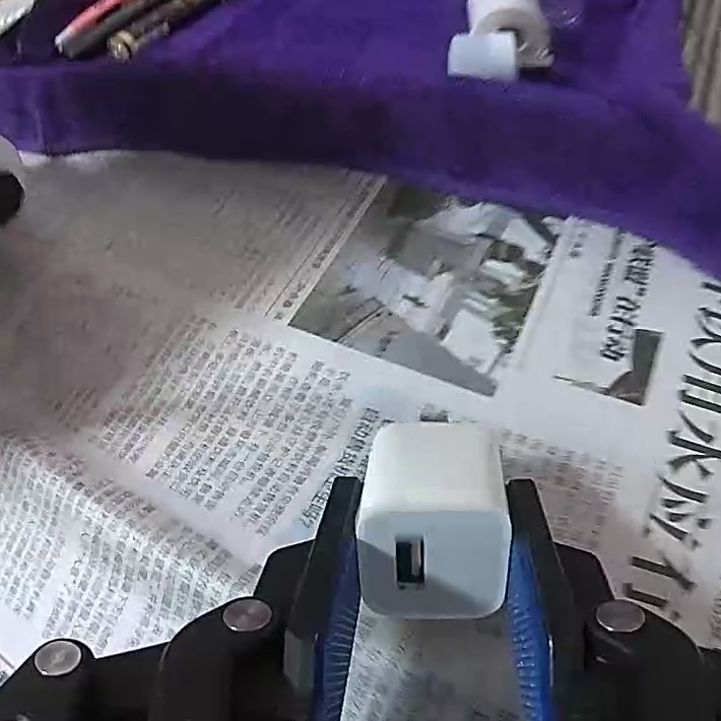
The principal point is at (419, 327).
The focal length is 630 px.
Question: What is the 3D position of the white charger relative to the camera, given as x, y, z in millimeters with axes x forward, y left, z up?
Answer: (97, 0, -30)

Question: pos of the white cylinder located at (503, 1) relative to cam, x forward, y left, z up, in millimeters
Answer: (202, -25, 121)

